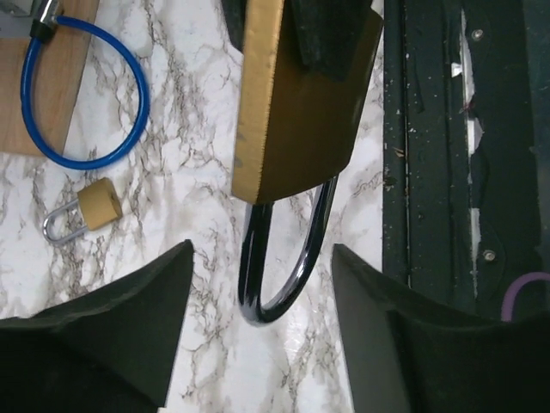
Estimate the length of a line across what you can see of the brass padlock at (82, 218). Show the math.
Physical span ≈ 4.8 cm
Edge pixels: (73, 199), (88, 231)
Apparent span = √((88 − 73)² + (231 − 199)²) = 35 px
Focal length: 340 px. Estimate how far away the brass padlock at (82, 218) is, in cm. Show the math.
Distance from the camera = focal length × physical span ÷ apparent span = 340 × 4.8 ÷ 35 = 46.6 cm
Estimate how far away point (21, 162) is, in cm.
48.0
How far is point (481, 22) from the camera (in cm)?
36.9
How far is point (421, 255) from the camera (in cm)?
35.6
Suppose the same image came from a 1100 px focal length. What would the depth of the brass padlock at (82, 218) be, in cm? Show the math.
Distance from the camera = focal length × physical span ÷ apparent span = 1100 × 4.8 ÷ 35 = 150.9 cm
